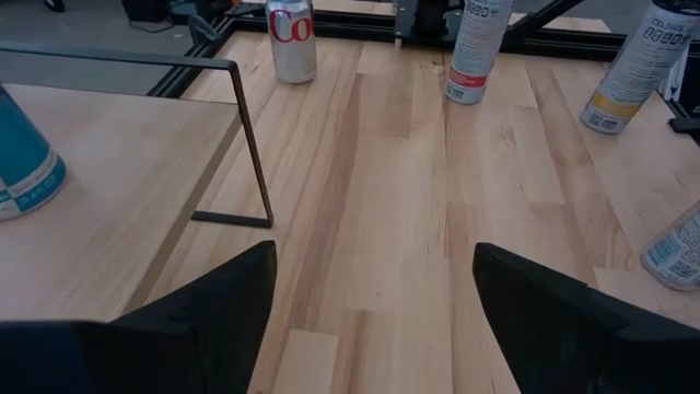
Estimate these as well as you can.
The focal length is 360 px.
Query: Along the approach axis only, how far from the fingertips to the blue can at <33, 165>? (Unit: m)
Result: Looks like 0.084 m.
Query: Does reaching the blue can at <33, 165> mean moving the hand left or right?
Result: Left for the blue can at <33, 165>.
